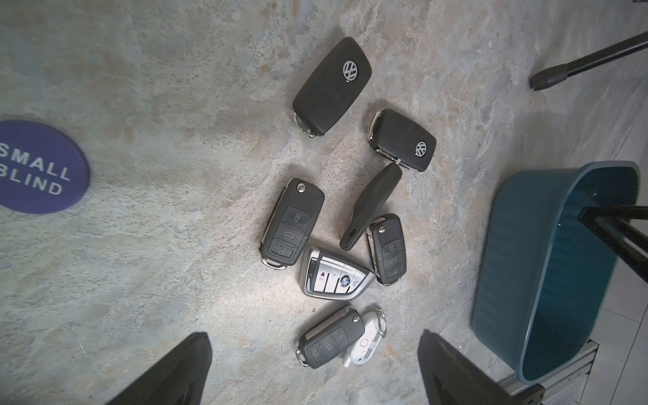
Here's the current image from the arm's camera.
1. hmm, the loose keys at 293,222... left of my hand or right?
Confirmed: left.
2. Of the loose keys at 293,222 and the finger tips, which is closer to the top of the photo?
The loose keys at 293,222 is nearer the top of the photo than the finger tips.
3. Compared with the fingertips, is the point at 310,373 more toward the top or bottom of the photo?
The point at 310,373 is nearer the bottom of the photo than the fingertips.
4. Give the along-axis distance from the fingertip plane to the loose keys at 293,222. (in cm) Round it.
9 centimetres from the fingertips.
